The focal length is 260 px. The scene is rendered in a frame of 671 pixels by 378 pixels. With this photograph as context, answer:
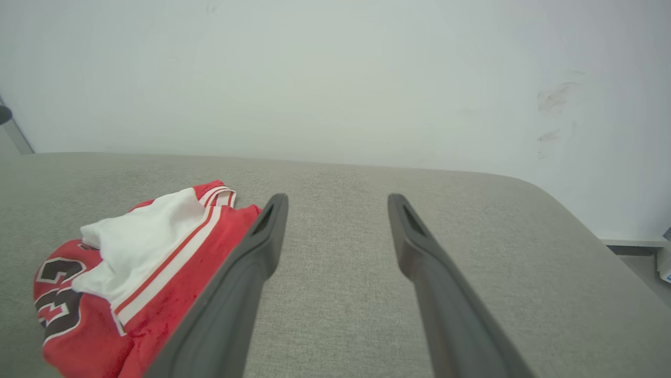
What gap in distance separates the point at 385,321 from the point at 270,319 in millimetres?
97

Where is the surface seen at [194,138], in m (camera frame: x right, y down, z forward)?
(-0.352, -0.121, 0.644)

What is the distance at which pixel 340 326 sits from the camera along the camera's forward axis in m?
0.212

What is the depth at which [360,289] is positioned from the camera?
0.241m

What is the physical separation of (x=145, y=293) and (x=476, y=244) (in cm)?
32.3

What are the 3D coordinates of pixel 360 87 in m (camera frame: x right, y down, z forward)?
(0.059, -0.214, 0.556)

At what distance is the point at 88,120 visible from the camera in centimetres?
64.4

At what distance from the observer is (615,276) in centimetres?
27.0

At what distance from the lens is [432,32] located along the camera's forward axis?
19.53 inches

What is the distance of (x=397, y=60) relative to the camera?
52.5cm

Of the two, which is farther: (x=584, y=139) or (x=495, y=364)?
(x=584, y=139)

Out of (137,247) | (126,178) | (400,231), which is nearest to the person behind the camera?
(400,231)

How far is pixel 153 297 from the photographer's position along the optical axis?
17.4 centimetres

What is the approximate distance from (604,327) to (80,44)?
994 mm

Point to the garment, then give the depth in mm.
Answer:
(152, 262), 184 mm

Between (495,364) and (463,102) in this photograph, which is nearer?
(495,364)

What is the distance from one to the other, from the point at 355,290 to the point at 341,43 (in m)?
0.472

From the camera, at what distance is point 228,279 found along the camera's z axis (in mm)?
69
